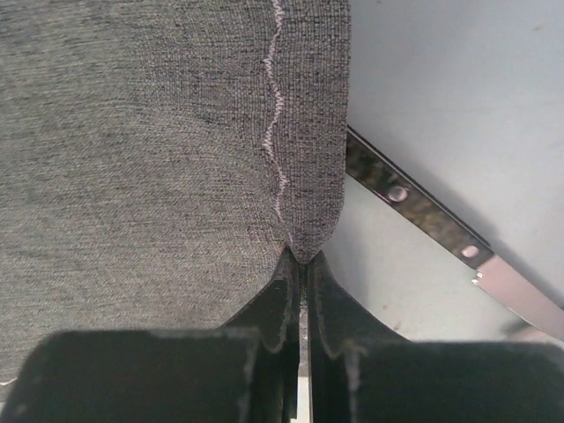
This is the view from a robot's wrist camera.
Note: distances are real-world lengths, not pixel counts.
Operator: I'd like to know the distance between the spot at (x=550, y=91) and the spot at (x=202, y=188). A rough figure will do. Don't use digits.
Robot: Thirteen centimetres
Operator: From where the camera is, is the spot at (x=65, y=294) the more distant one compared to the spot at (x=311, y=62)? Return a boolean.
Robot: True
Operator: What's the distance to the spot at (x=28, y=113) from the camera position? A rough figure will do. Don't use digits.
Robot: Thirteen centimetres
